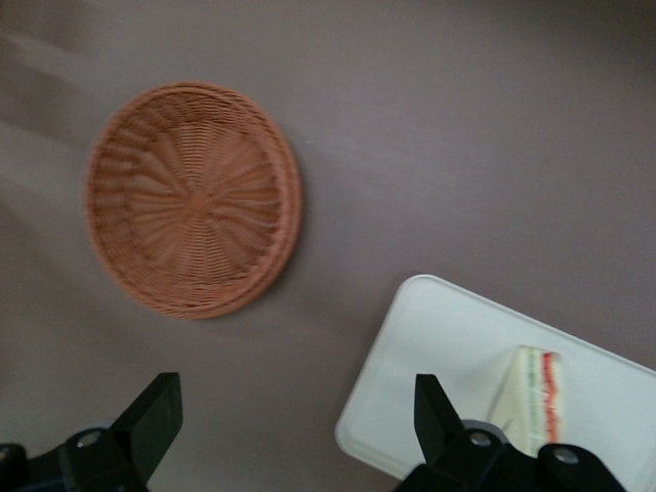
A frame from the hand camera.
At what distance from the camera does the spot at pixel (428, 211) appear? 50.2 centimeters.
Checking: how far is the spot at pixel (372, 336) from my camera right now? 52.3 centimeters.
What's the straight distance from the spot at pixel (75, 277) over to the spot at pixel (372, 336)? 44.3 centimeters.
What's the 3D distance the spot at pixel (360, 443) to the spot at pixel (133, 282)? 37.1 centimeters.
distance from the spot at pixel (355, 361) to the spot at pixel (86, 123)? 50.6 centimeters.
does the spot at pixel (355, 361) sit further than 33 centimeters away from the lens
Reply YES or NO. YES.
